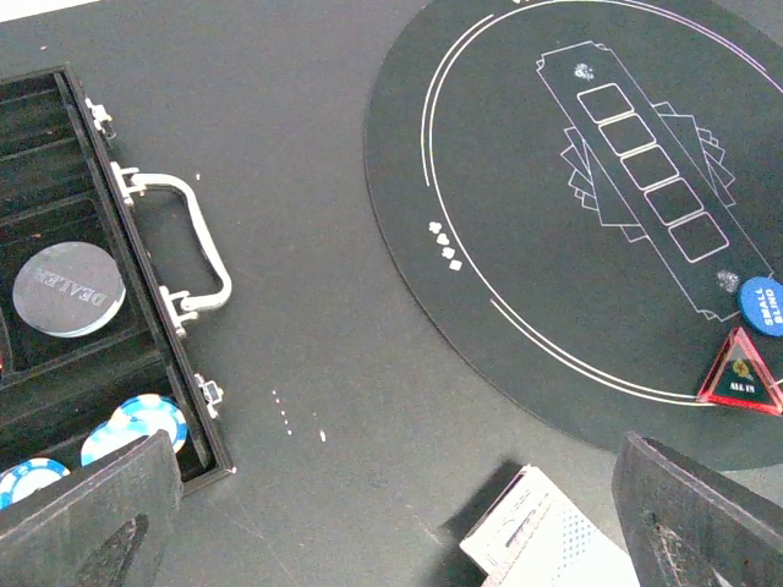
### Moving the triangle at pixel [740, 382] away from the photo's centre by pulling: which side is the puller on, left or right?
right

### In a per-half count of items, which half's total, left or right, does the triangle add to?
right

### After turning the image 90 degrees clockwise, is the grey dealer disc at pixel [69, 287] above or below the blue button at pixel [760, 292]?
above

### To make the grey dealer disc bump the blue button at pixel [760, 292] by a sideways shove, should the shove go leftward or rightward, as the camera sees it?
rightward

